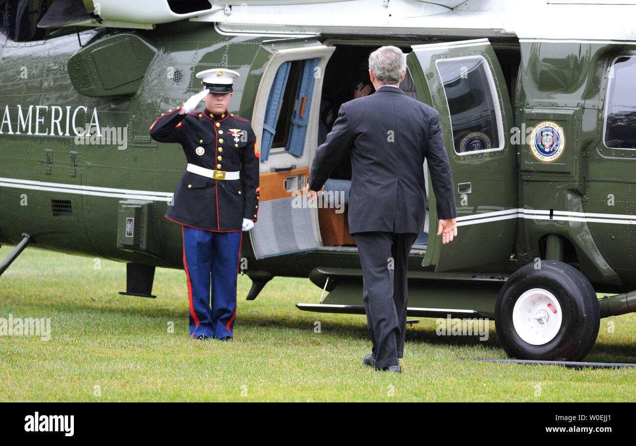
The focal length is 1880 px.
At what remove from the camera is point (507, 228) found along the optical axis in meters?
13.9

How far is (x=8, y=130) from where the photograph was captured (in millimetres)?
16687

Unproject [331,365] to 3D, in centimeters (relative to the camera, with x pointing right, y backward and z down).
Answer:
(9, -1212, 92)

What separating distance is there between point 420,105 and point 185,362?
7.51 ft

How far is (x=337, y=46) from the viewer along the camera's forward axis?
52.1 ft

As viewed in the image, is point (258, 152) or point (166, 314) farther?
point (166, 314)

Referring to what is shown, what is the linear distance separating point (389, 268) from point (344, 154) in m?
0.73

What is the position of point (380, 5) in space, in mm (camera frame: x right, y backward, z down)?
(488, -14609, -1686)

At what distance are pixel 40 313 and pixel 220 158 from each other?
328 centimetres

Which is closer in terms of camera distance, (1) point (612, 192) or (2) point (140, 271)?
(1) point (612, 192)

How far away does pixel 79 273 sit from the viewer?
81.7 ft

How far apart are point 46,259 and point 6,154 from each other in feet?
38.0

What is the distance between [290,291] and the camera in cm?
2312

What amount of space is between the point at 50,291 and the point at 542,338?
881cm

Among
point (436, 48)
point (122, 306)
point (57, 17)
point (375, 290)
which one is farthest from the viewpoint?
point (122, 306)

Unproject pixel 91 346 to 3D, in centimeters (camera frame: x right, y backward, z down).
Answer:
(-159, -1319, 87)

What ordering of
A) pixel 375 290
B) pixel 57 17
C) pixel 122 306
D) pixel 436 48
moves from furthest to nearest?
pixel 122 306, pixel 57 17, pixel 436 48, pixel 375 290

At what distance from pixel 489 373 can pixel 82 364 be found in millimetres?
2560

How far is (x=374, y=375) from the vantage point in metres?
11.1

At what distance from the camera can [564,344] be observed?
12.7 metres

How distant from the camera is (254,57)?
14.9m

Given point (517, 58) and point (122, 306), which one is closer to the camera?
point (517, 58)

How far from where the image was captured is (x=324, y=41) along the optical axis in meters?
14.9
